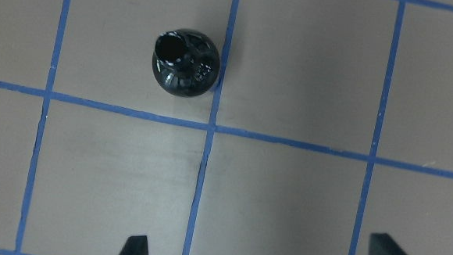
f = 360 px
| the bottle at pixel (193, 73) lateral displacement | 4.7 cm to the left |
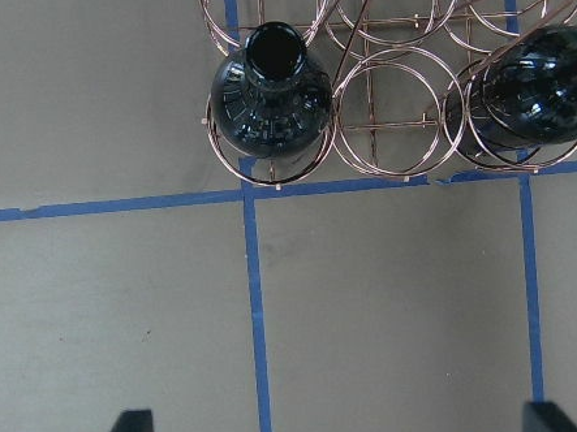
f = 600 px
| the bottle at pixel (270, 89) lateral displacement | 2.1 cm to the left |
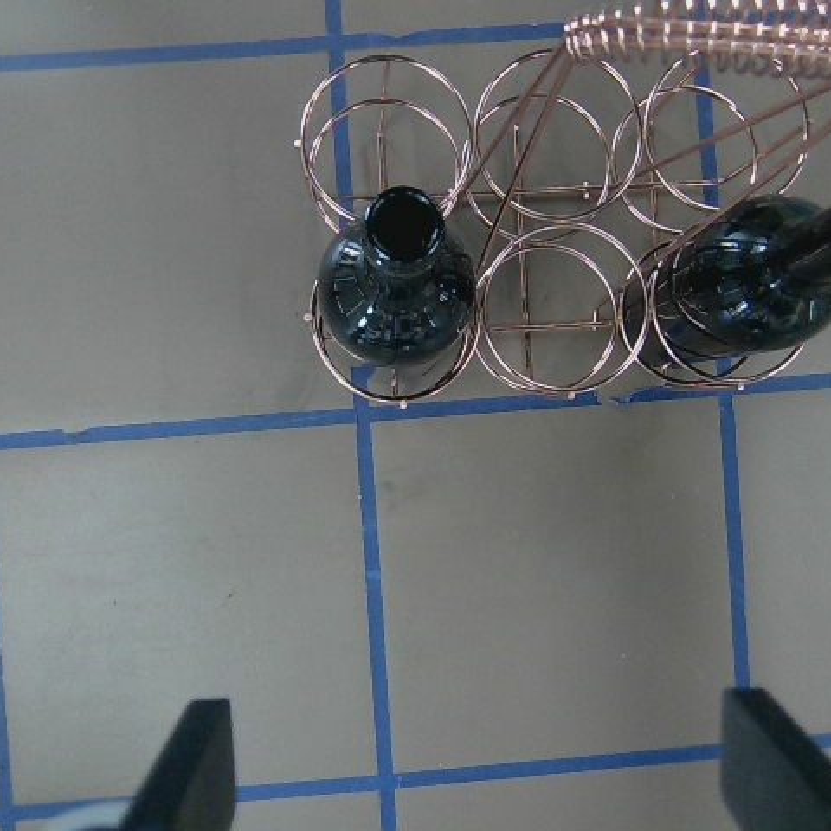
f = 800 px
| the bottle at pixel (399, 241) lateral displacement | 1.7 cm to the left |
